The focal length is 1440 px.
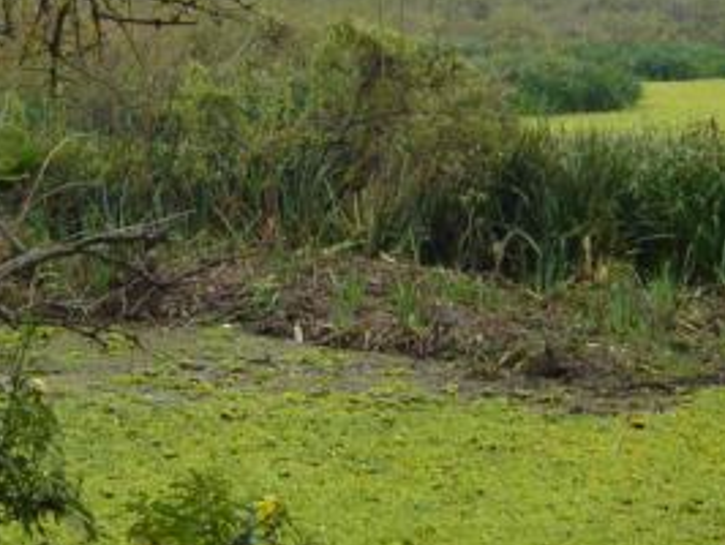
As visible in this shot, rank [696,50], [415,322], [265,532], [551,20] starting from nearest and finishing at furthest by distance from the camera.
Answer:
1. [265,532]
2. [415,322]
3. [696,50]
4. [551,20]

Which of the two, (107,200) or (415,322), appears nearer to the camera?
(415,322)

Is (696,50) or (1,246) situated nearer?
(1,246)

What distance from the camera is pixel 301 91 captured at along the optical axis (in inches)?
355

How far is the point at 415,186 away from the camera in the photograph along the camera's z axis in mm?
7806

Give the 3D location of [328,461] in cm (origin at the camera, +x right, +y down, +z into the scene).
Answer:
(-11, 59, 462)

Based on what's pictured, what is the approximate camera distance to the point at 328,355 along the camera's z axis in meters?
6.20

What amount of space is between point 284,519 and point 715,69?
15.7 metres

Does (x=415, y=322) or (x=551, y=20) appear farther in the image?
(x=551, y=20)

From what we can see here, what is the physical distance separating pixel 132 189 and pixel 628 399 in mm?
3522

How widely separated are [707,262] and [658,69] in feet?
32.7

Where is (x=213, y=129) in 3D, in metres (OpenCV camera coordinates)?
(-0.85, -0.82, 8.22)

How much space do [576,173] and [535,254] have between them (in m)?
0.51

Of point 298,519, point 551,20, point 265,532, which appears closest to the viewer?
point 265,532

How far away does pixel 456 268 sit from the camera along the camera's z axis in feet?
24.4

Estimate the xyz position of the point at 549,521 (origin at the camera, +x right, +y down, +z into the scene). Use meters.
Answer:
(0.51, 0.68, 4.10)

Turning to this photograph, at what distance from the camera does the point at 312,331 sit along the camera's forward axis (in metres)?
6.56

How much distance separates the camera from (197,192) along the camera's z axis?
8128 millimetres

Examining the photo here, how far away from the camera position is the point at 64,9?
81.6 inches

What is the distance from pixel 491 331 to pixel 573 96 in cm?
763

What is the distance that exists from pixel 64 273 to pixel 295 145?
1.56 meters

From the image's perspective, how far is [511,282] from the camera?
7373 millimetres

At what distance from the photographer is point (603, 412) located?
5440 mm
